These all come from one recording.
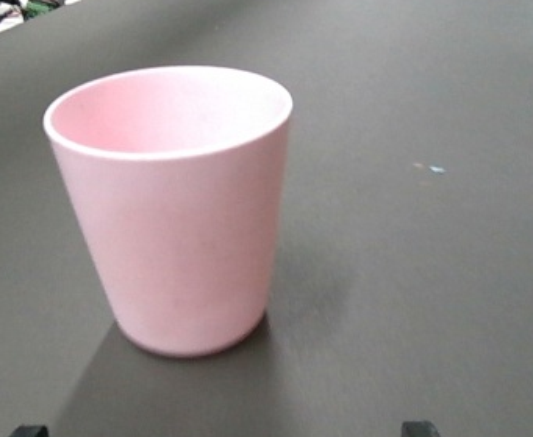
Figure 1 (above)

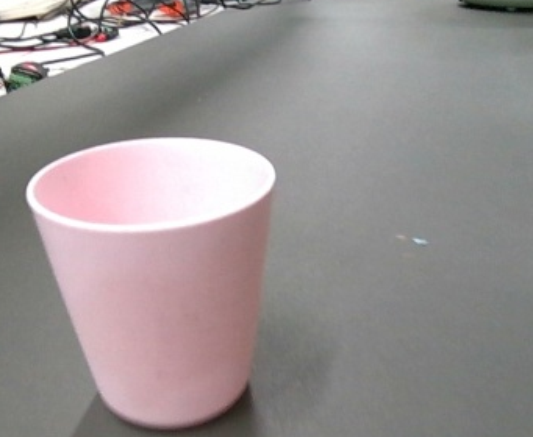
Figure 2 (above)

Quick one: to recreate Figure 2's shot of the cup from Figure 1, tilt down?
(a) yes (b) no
(b)
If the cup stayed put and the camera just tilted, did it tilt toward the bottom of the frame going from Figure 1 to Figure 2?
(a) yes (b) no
(b)
